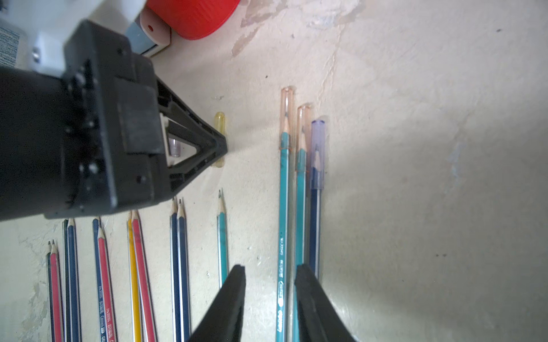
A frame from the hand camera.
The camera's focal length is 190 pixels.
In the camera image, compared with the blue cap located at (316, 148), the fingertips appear lower.
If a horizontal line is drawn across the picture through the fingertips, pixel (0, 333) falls below it.
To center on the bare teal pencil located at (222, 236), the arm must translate left.
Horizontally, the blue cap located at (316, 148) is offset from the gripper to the right.
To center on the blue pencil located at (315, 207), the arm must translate right.
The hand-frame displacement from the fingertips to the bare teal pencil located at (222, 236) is 0.041 m left, 0.031 m down and 0.058 m forward.
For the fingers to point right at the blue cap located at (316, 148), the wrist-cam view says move up.
